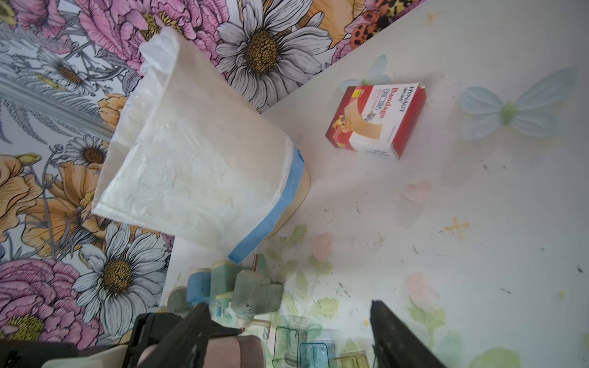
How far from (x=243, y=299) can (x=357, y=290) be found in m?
0.188

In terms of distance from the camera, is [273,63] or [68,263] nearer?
[273,63]

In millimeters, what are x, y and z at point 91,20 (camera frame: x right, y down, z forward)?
(-439, -358, 459)

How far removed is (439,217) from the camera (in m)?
0.284

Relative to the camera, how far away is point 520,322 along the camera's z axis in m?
0.213

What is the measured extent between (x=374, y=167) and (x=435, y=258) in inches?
6.28

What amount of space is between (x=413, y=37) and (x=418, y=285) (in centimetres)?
41.8

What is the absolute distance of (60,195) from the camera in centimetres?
62.8

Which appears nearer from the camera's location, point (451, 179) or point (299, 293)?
point (451, 179)

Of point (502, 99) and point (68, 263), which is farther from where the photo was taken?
point (68, 263)

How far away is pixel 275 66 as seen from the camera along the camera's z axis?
1.781 feet

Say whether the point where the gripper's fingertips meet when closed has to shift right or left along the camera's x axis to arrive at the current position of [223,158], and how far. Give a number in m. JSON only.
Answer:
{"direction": "left", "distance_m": 0.082}

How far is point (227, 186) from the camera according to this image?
273mm

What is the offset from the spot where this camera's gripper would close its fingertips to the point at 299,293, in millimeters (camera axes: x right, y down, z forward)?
(19, 125, 287)

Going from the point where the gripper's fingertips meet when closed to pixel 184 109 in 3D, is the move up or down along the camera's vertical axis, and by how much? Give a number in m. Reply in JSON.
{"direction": "up", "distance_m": 0.135}

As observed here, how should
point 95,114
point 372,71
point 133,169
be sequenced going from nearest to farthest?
point 133,169
point 372,71
point 95,114

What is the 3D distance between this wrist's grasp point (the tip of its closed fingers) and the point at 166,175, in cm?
21.9

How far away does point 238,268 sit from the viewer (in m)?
0.440

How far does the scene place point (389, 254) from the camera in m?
0.308

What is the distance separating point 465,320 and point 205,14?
66.2 centimetres

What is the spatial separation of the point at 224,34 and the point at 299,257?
0.497 metres

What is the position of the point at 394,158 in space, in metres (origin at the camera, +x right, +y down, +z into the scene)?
(0.174, -0.052, 0.340)

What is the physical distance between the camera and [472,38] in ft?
1.080

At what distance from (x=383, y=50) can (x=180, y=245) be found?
0.806 metres

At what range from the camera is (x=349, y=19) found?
1.469 feet

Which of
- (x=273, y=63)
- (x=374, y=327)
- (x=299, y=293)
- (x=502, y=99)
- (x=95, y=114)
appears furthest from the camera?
(x=95, y=114)

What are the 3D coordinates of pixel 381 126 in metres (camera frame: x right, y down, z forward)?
(0.149, -0.099, 0.333)
